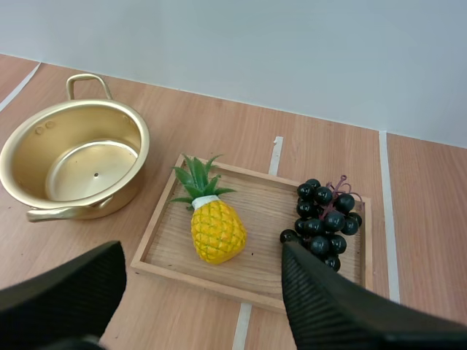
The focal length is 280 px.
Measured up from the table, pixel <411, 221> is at 0 centimetres.
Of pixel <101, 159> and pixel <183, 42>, pixel <183, 42> is higher.
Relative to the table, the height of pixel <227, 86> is 3 centimetres.
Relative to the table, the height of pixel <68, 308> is 25 centimetres.
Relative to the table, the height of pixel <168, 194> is 2 centimetres.
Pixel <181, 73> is 4 centimetres above the table.
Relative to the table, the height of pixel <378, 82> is 9 centimetres.
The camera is 34 centimetres above the table.
